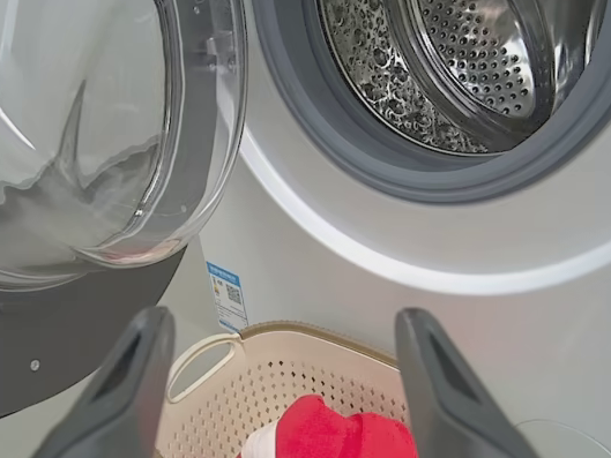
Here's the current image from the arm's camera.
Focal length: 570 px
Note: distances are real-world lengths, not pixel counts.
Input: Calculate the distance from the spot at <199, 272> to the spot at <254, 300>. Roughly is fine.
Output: Just about 28 centimetres.
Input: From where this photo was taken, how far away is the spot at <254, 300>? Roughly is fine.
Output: Its depth is about 67 centimetres.
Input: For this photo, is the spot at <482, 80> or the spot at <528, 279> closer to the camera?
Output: The spot at <528, 279> is closer to the camera.
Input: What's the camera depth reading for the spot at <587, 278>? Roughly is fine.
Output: It's roughly 39 centimetres from the lens.
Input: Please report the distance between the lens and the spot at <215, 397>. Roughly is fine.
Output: I'd estimate 55 centimetres.
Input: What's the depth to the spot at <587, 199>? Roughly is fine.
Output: It's roughly 38 centimetres from the lens.
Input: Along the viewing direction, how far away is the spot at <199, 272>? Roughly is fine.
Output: That's 93 centimetres.
